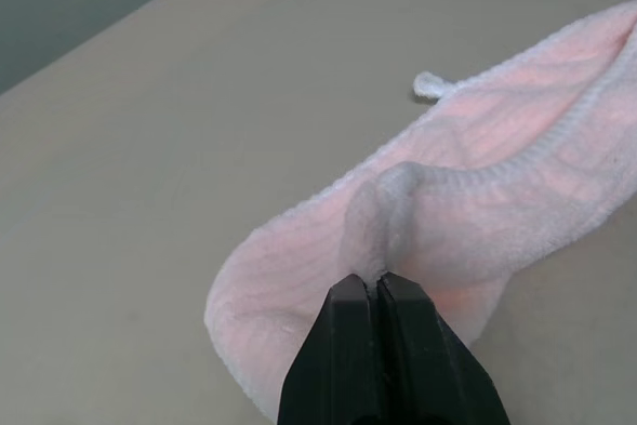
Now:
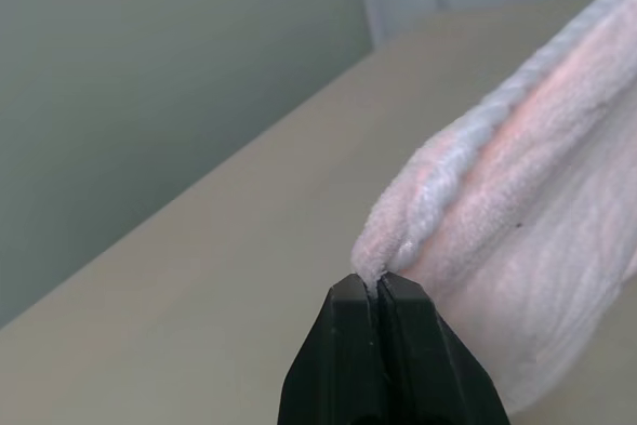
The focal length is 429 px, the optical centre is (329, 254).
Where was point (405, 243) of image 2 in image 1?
moved
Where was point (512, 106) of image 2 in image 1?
moved
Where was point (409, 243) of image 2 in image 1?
moved
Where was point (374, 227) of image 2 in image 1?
moved
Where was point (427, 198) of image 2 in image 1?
moved
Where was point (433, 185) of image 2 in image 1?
moved
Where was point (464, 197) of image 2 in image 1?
moved
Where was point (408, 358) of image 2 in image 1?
on the gripper
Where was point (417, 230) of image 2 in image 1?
moved
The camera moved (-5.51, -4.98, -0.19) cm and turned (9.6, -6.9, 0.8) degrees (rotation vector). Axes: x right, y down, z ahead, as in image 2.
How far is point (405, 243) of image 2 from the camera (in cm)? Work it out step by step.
In image 1: it moved, so can't triangulate
Estimated depth ≈ 8.9 cm
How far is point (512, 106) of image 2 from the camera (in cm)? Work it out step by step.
In image 1: it moved, so can't triangulate
Estimated depth ≈ 10.2 cm
